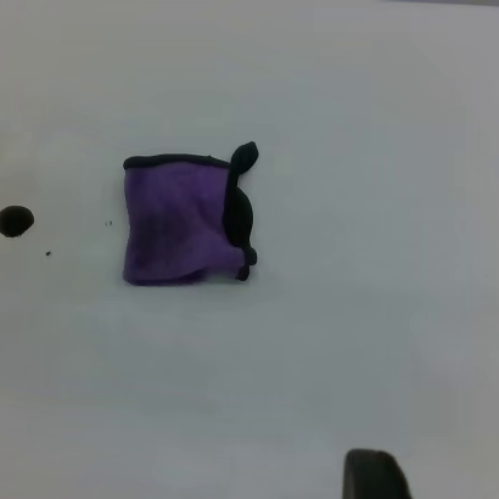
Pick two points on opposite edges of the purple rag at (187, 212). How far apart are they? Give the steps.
Real size ≈ 9.8 cm
Edges: (127, 212), (251, 214)
Apparent size = √((251 − 127)² + (214 − 212)²) = 124 px
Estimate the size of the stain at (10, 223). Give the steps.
Real size ≈ 2.8 cm
Edges: (1, 233), (25, 208)
Apparent size = √((25 − 1)² + (233 − 208)²) = 35 px
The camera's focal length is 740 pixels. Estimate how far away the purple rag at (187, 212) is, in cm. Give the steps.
Distance = focal length × real size / apparent size = 740 × 9.8 / 124 = 58.5 cm
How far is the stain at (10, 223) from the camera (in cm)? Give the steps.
Distance = focal length × real size / apparent size = 740 × 2.8 / 35 = 59.2 cm
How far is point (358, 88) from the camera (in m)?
0.654
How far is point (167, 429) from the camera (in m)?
0.501
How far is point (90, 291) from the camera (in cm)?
56.2
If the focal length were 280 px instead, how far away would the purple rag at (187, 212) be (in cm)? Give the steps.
Distance = focal length × real size / apparent size = 280 × 9.8 / 124 = 22.1 cm
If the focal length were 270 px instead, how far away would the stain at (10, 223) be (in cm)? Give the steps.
Distance = focal length × real size / apparent size = 270 × 2.8 / 35 = 21.6 cm
